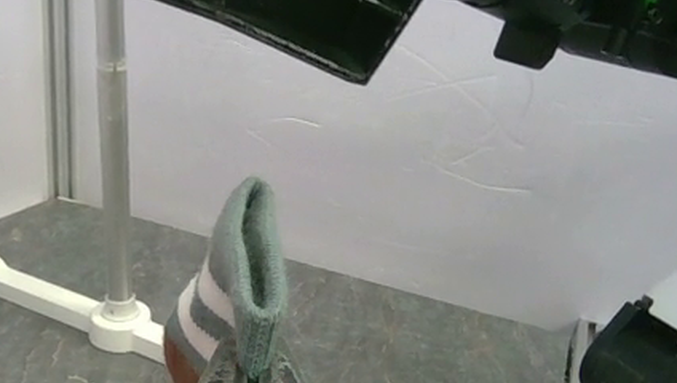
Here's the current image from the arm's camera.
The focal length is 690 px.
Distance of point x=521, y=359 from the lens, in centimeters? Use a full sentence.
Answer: The estimated depth of point x=521, y=359 from the camera is 71.0 centimeters.
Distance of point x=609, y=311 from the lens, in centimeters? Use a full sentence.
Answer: The estimated depth of point x=609, y=311 from the camera is 79.6 centimeters.
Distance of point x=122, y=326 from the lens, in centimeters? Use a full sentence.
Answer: The estimated depth of point x=122, y=326 from the camera is 60.9 centimeters.
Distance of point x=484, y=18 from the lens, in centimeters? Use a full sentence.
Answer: The estimated depth of point x=484, y=18 from the camera is 76.4 centimeters.
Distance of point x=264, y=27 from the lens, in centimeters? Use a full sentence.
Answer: The estimated depth of point x=264, y=27 from the camera is 20.7 centimeters.
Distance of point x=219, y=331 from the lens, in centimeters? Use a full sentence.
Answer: The estimated depth of point x=219, y=331 from the camera is 13.6 centimeters.
